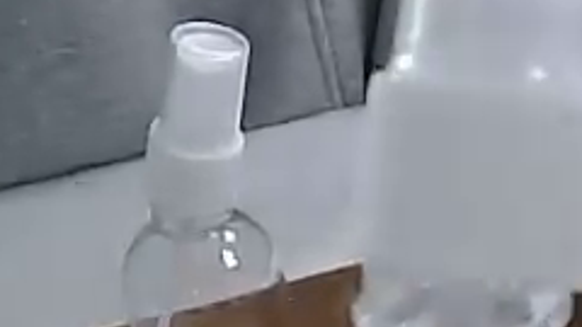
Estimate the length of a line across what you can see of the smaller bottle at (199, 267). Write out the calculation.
Real span ≈ 3.9 cm
Edge pixels: (125, 277), (274, 259)
Span in the image = √((274 - 125)² + (277 - 259)²) = 150 px
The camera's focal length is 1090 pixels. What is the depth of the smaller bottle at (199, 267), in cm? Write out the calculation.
Distance from the camera = focal length · real span / span in the image = 1090 · 3.9 / 150 = 28.3 cm
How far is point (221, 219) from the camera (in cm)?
27.4
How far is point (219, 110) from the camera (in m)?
0.25
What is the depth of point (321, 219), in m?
0.49
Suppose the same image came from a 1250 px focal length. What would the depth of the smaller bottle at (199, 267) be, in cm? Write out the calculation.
Distance from the camera = focal length · real span / span in the image = 1250 · 3.9 / 150 = 32.5 cm
